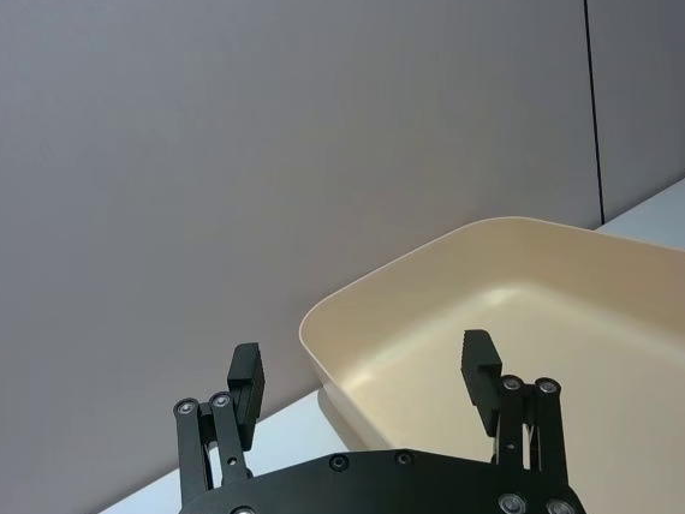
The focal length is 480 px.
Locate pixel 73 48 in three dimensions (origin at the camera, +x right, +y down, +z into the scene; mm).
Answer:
(-164, -127, 284)

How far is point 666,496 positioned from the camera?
26.5cm

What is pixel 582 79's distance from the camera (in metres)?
0.520

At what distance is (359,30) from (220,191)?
171 millimetres

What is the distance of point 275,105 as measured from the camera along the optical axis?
1.169 ft

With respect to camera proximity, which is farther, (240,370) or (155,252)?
(155,252)

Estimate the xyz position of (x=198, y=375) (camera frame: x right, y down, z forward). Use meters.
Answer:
(-0.113, 0.093, 0.371)

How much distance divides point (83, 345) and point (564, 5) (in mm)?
543

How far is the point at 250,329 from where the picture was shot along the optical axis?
1.265 ft

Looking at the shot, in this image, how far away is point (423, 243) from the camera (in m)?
0.457

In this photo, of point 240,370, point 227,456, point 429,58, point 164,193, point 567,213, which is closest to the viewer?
point 227,456

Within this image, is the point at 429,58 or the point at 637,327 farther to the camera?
the point at 429,58

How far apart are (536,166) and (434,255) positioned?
0.169m

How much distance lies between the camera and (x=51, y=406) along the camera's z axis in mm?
322

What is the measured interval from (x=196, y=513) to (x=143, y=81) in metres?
0.280

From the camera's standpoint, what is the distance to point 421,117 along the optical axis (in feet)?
1.393

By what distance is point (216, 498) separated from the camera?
0.116m

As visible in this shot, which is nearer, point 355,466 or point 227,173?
point 355,466

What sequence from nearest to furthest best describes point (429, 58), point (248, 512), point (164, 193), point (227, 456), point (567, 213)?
point (248, 512), point (227, 456), point (164, 193), point (429, 58), point (567, 213)

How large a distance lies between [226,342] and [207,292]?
0.151 feet

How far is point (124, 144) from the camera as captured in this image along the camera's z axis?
12.20 inches

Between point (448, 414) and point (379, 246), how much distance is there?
157 millimetres

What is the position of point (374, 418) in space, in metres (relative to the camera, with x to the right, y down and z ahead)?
(0.024, 0.123, 0.360)
